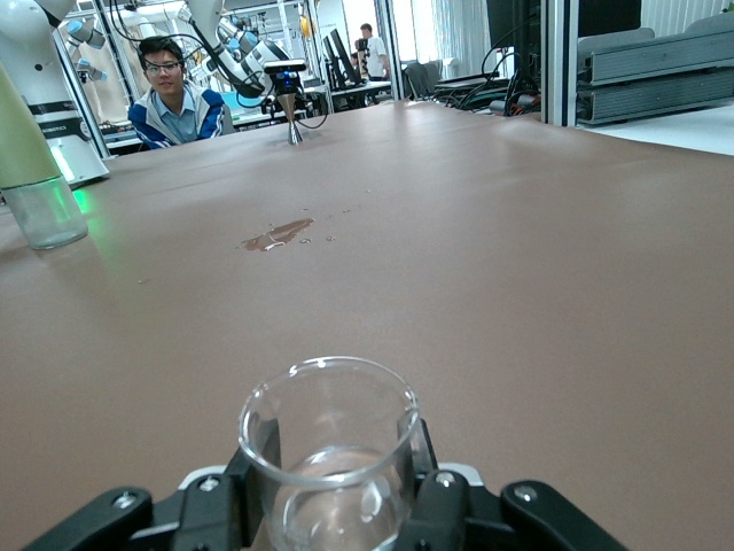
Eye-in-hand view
Operator: what is distance between the spot at pixel <194, 282> and the spot at pixel <229, 331>
(Unit: inches)
Robot: 4.4
Operator: what is distance of the spot at pixel <369, 530> to the camera
(Unit: inches)
Robot: 5.0
Operator: Estimate depth: the spot at pixel <194, 282>. (Unit: inches)
Robot: 15.4
Operator: Nearer to camera: the spot at pixel <677, 375>, or the spot at pixel <623, 335>?
Robot: spot at pixel <677, 375>
Operator: The spot at pixel <229, 331> — depth in inches?
Robot: 11.9
Operator: camera to the spot at pixel <461, 297> distance pls
(Unit: inches)
Robot: 11.5
